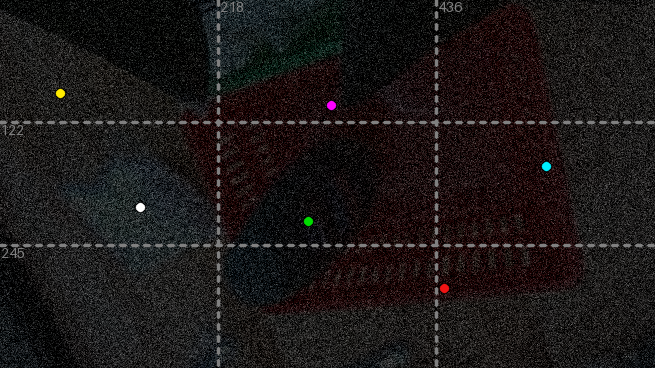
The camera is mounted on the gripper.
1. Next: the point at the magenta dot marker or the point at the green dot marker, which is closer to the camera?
the point at the green dot marker
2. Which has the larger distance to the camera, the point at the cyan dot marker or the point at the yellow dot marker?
the point at the yellow dot marker
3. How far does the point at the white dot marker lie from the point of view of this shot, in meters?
about 0.271m
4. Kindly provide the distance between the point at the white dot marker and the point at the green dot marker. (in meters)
about 0.147m
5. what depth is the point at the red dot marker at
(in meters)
about 0.199m
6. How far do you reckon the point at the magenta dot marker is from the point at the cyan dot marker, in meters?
about 0.113m
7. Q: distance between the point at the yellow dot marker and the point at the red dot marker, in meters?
about 0.279m
